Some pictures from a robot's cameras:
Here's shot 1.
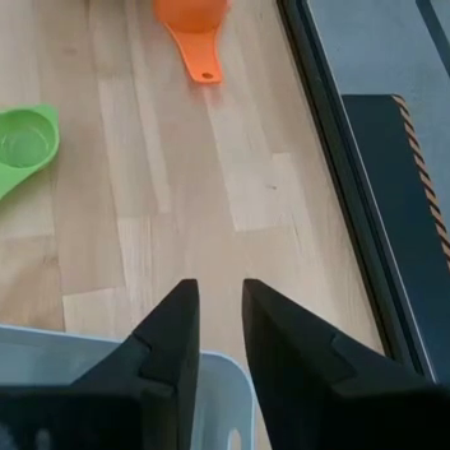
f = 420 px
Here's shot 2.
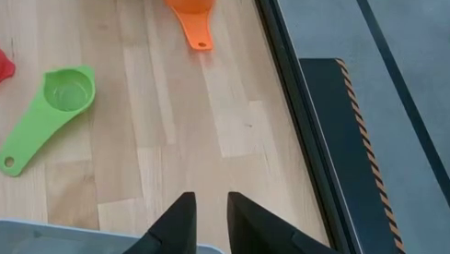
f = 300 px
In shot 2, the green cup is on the left.
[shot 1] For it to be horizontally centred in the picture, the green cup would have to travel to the right.
